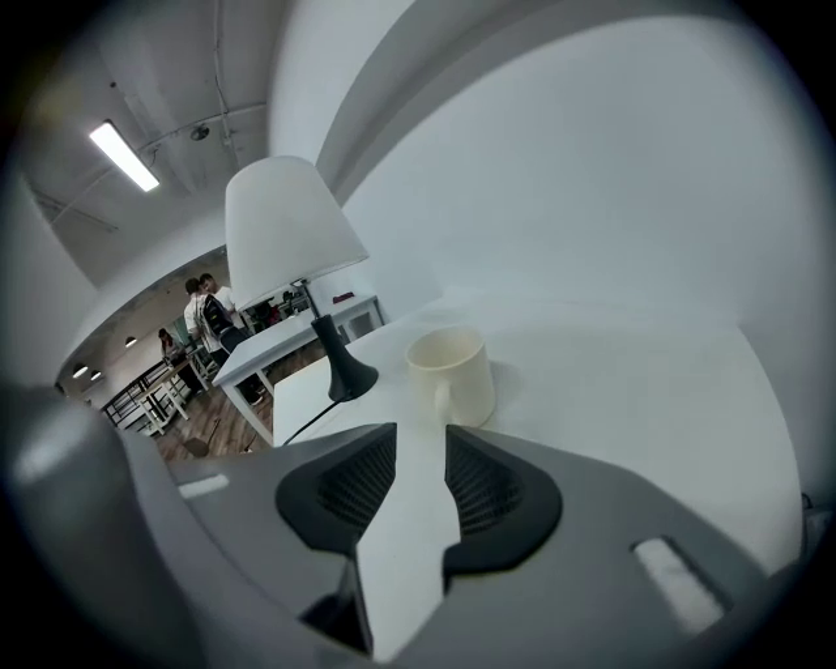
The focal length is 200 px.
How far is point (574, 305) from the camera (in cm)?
35.6
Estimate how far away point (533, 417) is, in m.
0.182
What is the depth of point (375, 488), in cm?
7.9
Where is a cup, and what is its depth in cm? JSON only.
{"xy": [452, 378], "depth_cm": 16.5}
